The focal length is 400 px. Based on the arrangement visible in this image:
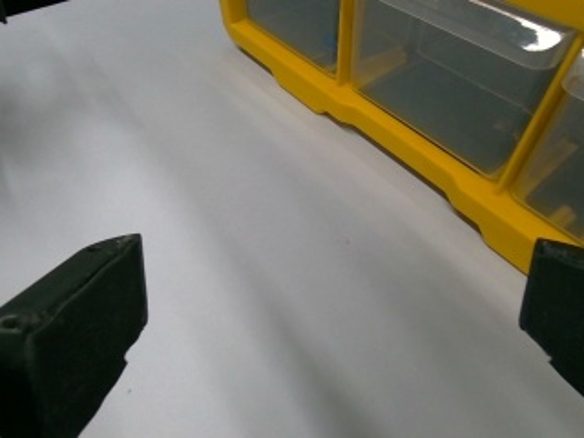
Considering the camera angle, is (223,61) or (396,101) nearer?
(396,101)

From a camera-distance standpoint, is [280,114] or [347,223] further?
[280,114]

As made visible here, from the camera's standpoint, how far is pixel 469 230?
213 millimetres

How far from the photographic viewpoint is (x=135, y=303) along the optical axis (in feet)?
0.277

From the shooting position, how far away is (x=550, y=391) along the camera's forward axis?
0.163m

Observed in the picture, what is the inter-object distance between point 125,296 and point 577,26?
16.2cm

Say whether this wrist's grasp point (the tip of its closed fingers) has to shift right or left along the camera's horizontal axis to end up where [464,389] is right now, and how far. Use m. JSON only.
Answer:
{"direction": "right", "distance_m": 0.063}

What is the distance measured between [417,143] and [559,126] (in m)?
0.075

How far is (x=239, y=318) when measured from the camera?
19.1 cm

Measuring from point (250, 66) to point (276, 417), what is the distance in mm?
260

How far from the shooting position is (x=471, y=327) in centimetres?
18.1

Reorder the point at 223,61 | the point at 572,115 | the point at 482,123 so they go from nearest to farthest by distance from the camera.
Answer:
1. the point at 572,115
2. the point at 482,123
3. the point at 223,61

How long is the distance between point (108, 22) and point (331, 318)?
14.37 inches

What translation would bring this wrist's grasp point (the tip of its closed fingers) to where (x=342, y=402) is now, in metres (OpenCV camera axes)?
(0.012, 0.070, 0.053)

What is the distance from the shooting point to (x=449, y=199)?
227mm

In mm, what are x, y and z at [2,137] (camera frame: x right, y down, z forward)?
(-209, -59, 285)

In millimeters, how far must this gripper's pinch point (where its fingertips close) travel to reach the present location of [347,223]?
111

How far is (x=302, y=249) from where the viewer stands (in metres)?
0.213

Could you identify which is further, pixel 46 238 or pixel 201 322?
pixel 46 238

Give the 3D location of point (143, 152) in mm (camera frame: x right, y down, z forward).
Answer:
(-100, -45, 266)

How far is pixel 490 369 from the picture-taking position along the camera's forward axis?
17.0 centimetres

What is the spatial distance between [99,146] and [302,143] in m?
0.140

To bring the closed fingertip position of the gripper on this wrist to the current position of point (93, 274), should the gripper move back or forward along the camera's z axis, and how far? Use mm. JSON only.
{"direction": "back", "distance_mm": 41}

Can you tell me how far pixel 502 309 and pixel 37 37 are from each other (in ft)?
1.454

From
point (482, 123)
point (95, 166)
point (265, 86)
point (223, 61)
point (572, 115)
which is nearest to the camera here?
point (572, 115)

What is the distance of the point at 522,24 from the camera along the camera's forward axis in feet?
0.472

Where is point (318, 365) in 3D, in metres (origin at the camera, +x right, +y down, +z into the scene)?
(0.012, 0.065, 0.175)
